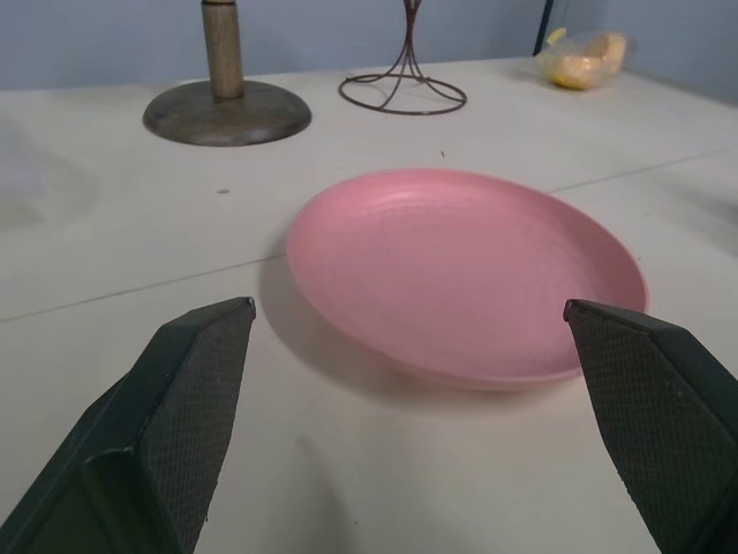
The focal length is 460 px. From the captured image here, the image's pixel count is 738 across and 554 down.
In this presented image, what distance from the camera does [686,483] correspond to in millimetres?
63

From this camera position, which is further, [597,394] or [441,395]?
[441,395]

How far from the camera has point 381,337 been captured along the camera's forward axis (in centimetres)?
22.1

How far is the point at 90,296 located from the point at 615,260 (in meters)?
0.291

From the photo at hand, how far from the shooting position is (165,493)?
61 mm

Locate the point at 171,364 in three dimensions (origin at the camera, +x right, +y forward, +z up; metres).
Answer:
(-0.030, 0.068, -0.013)

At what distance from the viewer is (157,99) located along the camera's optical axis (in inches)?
17.99

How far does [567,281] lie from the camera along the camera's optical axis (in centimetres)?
26.6

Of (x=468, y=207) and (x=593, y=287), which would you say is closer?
(x=593, y=287)

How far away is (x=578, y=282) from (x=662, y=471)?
212 mm

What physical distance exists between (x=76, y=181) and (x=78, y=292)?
139mm

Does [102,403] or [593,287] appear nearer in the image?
[102,403]

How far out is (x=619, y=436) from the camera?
8.1 centimetres

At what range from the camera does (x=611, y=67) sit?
63.2cm

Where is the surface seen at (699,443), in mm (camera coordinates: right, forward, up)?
(45, 61, -23)

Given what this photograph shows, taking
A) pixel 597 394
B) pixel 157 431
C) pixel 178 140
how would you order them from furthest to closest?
pixel 178 140, pixel 597 394, pixel 157 431

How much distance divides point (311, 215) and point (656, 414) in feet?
0.757

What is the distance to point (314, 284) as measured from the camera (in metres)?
0.238

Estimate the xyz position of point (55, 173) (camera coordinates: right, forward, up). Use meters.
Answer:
(-0.240, 0.346, 0.080)

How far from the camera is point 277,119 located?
0.432m

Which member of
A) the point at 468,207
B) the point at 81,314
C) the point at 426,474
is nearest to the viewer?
the point at 426,474

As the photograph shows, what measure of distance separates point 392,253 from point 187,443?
218 millimetres
